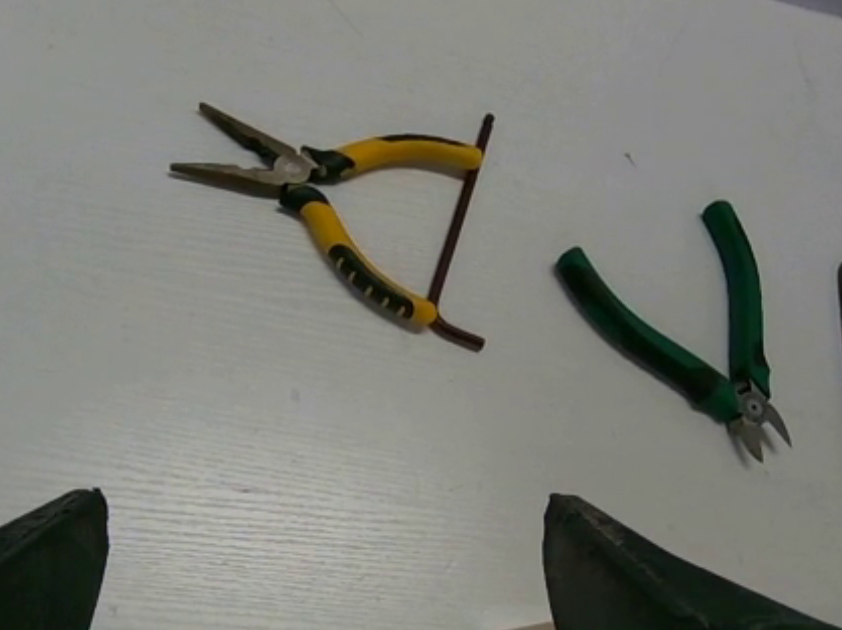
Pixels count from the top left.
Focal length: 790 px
Horizontally in the image, the green pliers @ column 738, row 403 is, relative to the yellow pliers @ column 291, row 172, to the right.
The vertical direction in the picture that takes the yellow pliers @ column 291, row 172 to the green pliers @ column 738, row 403 is down.
